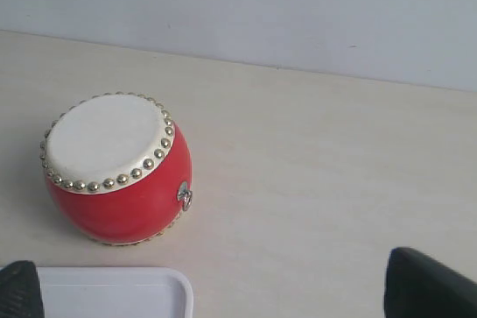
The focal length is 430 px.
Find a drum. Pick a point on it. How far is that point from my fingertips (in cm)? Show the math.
Where the fingertips would meet: pixel (210, 286), depth ≈ 12.0 cm
Drum: pixel (115, 160), depth ≈ 36.7 cm
Ahead = object depth − fingertip depth = 36.7 − 12.0 = 24.7 cm
Right of the fingertips ≈ -7.8 cm
Down from the fingertips ≈ -3.8 cm
Distance = √(ahead² + right² + down²) = √(24.7² + (-7.8)² + (-3.8)²) = 26.2 cm
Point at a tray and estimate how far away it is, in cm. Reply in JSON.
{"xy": [141, 300], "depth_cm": 39.4}
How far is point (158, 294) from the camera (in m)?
0.396
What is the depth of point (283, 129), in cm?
51.8
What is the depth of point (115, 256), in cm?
42.9
